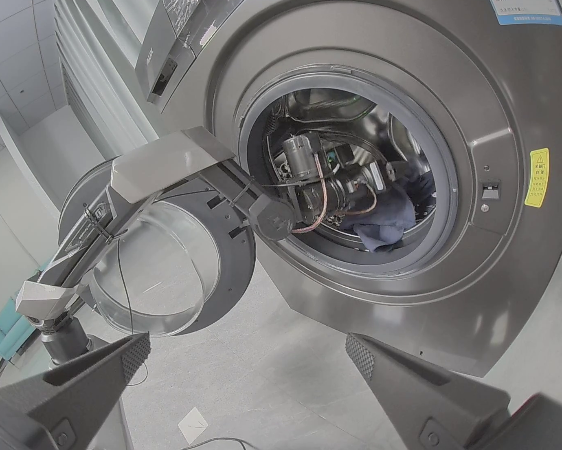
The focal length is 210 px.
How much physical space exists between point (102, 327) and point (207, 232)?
1443mm

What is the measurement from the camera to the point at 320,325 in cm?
63.2

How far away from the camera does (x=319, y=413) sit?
1.367 ft

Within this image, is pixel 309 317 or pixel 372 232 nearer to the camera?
pixel 372 232

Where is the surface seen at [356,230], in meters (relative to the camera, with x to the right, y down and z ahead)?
(0.155, 0.012, 0.428)

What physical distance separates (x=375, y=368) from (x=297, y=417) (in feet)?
1.779

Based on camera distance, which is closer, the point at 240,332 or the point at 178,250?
the point at 178,250

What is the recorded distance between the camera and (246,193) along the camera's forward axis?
0.833ft

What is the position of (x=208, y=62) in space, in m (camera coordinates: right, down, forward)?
(-0.088, -0.220, 0.229)

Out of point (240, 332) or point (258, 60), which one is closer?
point (258, 60)

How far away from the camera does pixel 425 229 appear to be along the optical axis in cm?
28.5

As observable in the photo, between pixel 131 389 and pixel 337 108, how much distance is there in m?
1.280

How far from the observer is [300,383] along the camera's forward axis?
1.642ft

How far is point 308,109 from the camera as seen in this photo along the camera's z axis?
1.744 ft

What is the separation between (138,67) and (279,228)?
1.392 feet

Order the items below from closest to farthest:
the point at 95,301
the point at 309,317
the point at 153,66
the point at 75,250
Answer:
the point at 75,250
the point at 153,66
the point at 95,301
the point at 309,317

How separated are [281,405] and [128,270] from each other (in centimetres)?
52.4

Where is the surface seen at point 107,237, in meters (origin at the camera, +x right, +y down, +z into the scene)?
(-0.220, 0.016, 0.214)

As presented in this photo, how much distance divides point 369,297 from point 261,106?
1.208 feet

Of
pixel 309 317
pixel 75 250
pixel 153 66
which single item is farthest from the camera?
pixel 309 317

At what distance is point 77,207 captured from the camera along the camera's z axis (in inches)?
11.44

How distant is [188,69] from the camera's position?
9.93 inches

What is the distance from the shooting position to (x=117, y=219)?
211mm
